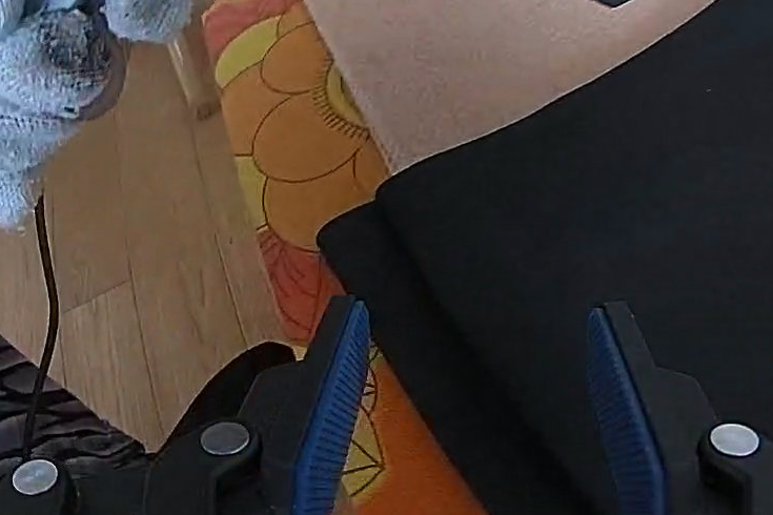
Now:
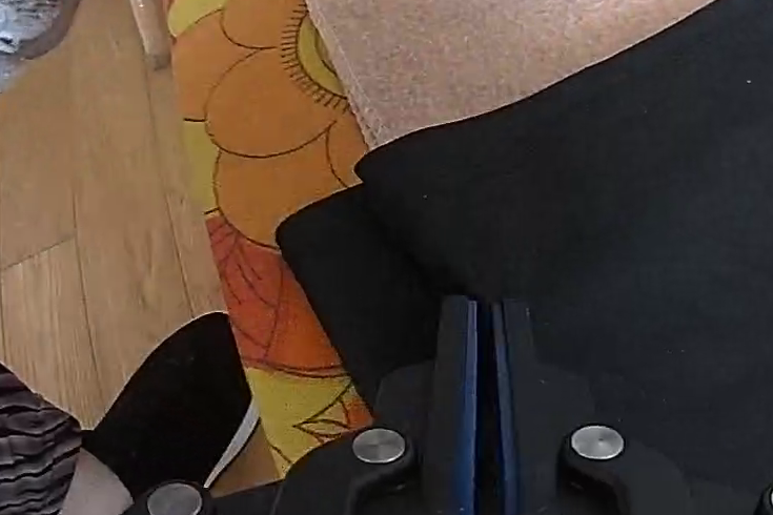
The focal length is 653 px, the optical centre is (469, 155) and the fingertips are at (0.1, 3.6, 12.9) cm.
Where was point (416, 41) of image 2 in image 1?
[425, 79]
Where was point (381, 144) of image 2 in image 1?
[400, 170]
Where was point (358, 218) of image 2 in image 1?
[383, 228]
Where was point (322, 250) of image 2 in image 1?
[354, 251]
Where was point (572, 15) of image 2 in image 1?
[556, 47]
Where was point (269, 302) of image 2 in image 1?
[310, 293]
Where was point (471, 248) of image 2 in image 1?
[479, 250]
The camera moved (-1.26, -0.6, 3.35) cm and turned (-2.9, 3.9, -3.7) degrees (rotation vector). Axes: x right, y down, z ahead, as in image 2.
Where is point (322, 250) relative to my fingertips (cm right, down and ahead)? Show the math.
In image 1: (354, 251)
Lens distortion: small
Without the rotation = (354, 251) rotated by (2.9, -3.9, 3.7) degrees = (303, 210)
Parallax in y = 210 − 250 = -40 px
Pixels from centre = 210 − 155 = 55 px
Depth = (focal length × move down − pixels from centre × move ahead) ÷ parallax = (653 × (-0.6) − 55 × 3.35) ÷ (-40) = (-391.8 − 184.25) ÷ (-40) = -576.05 ÷ (-40) = 14.4 cm
Right of the camera = (x − centre x) × depth ÷ focal length = (322 − 469) × 14.4 ÷ 653 = -3.2 cm
Down from the camera = (y − centre y) × depth ÷ focal length = (250 − 155) × 14.4 ÷ 653 = 2.1 cm
From the fingertips = (right, down, depth) − fingertips = (-3.2, 2.1, 14.4) − (0.1, 3.6, 12.9) = (-3.3, -1.5, 1.5) cm
Is that point where the fingertips would close? no
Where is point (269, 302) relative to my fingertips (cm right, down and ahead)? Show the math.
In image 1: (310, 293)
Lens distortion: small
Without the rotation = (310, 293) rotated by (2.9, -3.9, 3.7) degrees = (256, 249)
Parallax in y = 249 − 302 = -53 px
Pixels from centre = 249 − 155 = 94 px
Depth = (focal length × move down − pixels from centre × move ahead) ÷ parallax = (653 × (-0.6) − 94 × 3.35) ÷ (-53) = (-391.8 − 314.9) ÷ (-53) = -706.7 ÷ (-53) = 13.3 cm
Right of the camera ≈ -4.3 cm
Down from the camera ≈ 3.1 cm
From the fingertips = (right, down, depth) − fingertips = (-4.3, 3.1, 13.3) − (0.1, 3.6, 12.9) = (-4.4, -0.5, 0.4) cm
Is that point where the fingertips would close? maybe
